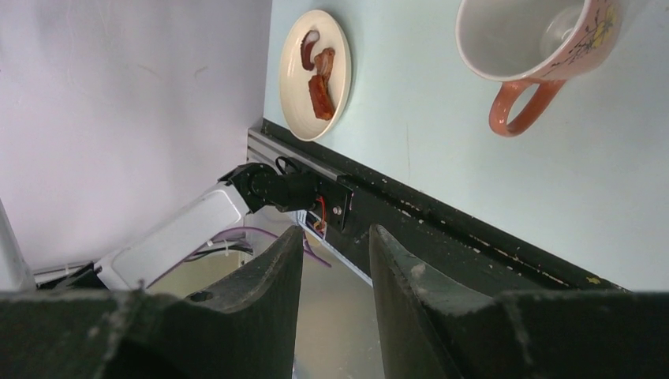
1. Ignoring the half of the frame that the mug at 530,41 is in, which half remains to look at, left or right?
left
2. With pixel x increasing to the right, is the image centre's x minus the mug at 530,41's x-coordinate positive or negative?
negative
